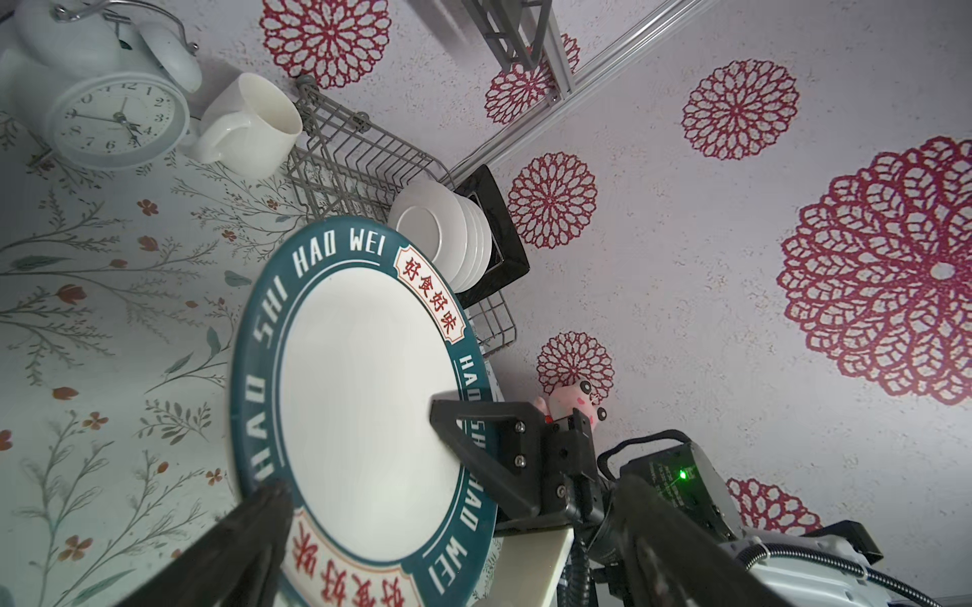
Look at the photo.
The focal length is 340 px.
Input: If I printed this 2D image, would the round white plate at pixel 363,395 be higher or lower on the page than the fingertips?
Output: Higher
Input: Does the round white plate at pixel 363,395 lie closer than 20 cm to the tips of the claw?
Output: Yep
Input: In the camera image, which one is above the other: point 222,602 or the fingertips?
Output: The fingertips
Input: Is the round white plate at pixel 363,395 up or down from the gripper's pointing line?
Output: Down
